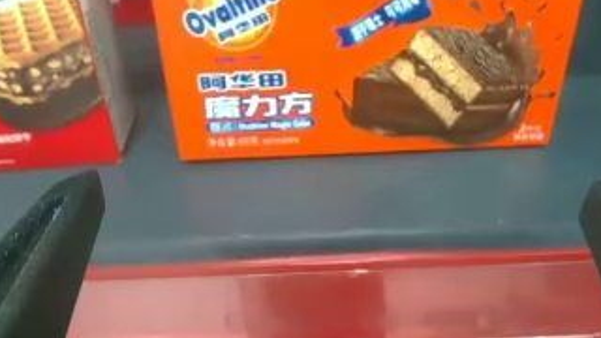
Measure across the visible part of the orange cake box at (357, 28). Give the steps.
Actual size ≈ 17.2 cm
Edge pixels: (160, 37), (577, 19)
Size in pixels = √((577 - 160)² + (37 - 19)²) = 417 px
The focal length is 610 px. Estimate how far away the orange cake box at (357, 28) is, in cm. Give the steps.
Depth = focal length × actual size / size in pixels = 610 × 17.2 / 417 = 25.2 cm
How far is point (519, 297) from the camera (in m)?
0.242
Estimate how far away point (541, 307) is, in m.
0.243
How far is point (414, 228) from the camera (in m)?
0.245
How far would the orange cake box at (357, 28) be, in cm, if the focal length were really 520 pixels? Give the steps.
Depth = focal length × actual size / size in pixels = 520 × 17.2 / 417 = 21.4 cm
